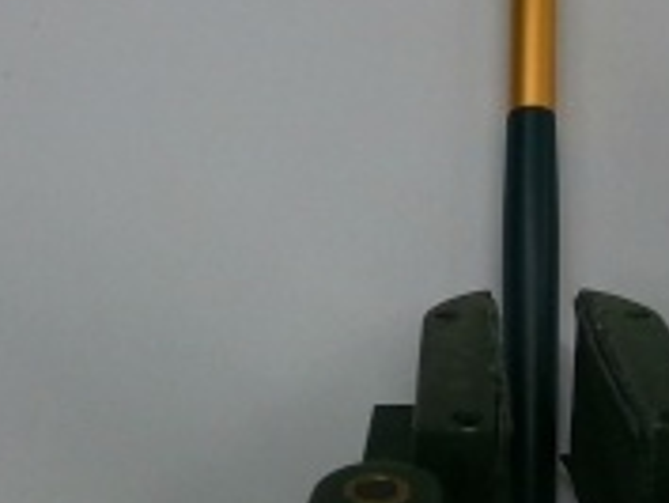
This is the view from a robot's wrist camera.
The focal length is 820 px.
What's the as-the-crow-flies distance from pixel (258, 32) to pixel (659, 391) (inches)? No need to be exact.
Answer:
4
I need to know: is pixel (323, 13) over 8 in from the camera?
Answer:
No
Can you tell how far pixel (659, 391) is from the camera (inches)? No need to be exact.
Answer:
3
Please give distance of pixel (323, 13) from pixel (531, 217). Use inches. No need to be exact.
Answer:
2
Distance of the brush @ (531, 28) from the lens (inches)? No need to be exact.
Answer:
5
